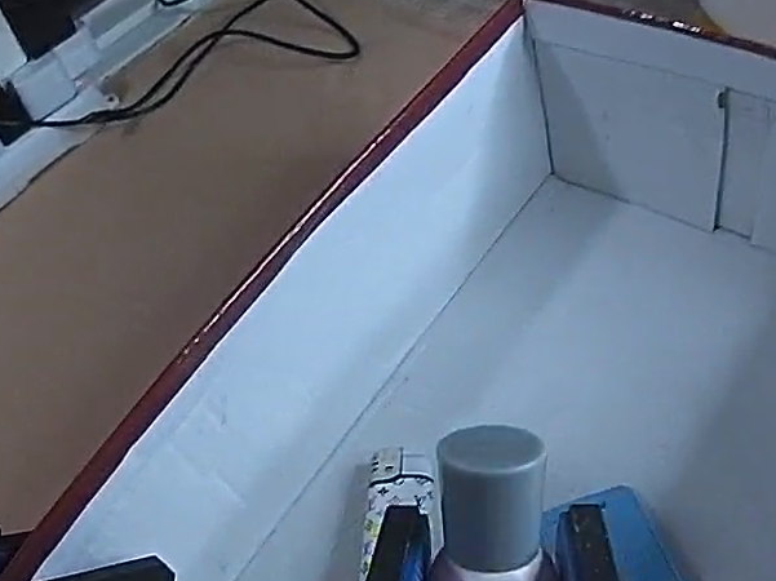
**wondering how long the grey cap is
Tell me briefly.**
Probably 0.8 inches.

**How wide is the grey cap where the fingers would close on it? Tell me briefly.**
Around 0.6 inches, I'd say.

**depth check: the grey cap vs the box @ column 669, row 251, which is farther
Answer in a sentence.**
I think the box.

